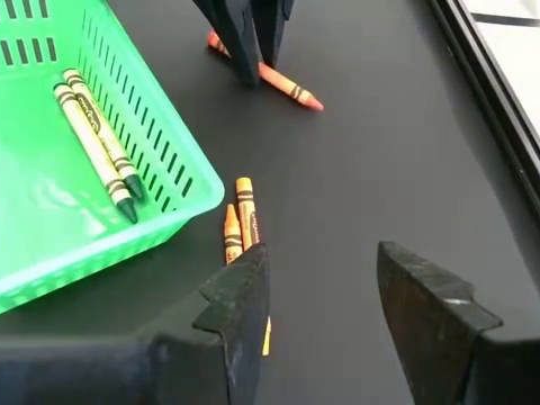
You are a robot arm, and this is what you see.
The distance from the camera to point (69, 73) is 212 mm.
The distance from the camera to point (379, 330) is 193 mm.
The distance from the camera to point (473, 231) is 232 mm.
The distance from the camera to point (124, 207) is 186 mm.
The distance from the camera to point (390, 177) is 238 mm.
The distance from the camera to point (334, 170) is 231 mm.
